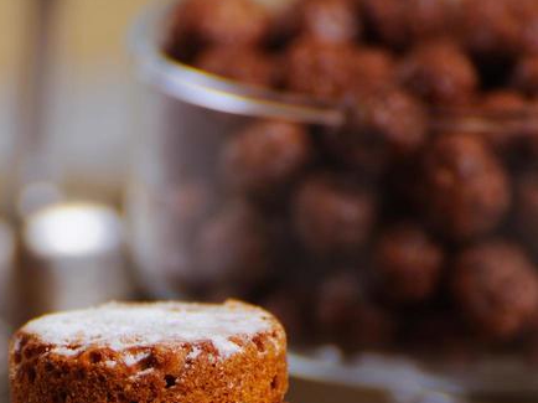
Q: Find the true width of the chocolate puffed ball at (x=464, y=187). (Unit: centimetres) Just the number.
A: 1.3
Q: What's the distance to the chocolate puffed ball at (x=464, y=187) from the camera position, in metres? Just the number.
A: 0.365
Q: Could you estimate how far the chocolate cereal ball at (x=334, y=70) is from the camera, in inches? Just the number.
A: 14.9
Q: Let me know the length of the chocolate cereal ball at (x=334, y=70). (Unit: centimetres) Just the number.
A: 1.4
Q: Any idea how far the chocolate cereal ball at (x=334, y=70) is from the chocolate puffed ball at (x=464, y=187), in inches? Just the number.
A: 1.0
